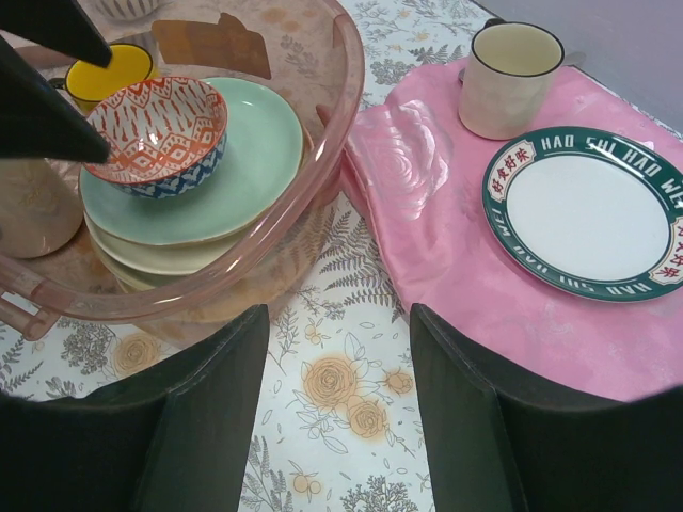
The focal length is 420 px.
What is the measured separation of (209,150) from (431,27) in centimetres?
42.3

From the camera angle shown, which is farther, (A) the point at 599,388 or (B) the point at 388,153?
(B) the point at 388,153

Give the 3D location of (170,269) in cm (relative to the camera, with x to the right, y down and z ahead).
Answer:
(-13.4, 0.7, 32.5)

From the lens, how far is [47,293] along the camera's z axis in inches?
8.37

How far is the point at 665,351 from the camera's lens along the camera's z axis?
0.336 meters

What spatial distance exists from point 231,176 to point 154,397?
31.7cm

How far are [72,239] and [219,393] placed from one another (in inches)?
16.47

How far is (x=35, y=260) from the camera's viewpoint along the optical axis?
1.350 feet

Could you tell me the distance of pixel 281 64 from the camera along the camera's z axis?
0.433 meters

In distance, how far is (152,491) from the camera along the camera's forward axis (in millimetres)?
64

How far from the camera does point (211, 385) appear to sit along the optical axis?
85mm

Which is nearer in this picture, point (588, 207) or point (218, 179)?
point (218, 179)

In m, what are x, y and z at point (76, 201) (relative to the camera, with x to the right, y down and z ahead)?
(-0.268, -0.060, 0.419)

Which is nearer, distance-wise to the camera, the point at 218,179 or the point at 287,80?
the point at 218,179

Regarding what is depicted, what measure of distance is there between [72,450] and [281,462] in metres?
0.298

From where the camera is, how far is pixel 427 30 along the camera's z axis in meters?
0.571

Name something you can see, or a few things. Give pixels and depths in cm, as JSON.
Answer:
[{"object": "blue-rimmed plate", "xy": [587, 213], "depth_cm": 39.9}]

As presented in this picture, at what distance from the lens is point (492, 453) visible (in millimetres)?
66
